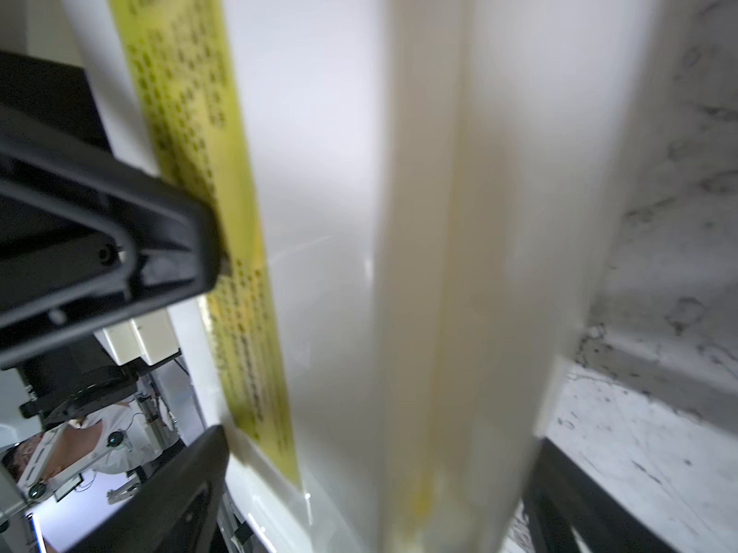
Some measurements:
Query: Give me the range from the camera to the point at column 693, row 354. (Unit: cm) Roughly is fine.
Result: Around 8 centimeters.
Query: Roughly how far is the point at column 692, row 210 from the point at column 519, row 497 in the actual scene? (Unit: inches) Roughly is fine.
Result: Around 4 inches.
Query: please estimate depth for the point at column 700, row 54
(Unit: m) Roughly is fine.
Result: Around 0.07 meters.
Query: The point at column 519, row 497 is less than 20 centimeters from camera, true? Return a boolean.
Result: True
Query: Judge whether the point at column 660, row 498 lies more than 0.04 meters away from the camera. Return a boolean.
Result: True
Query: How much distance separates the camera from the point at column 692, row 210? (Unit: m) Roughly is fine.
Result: Around 0.07 meters.
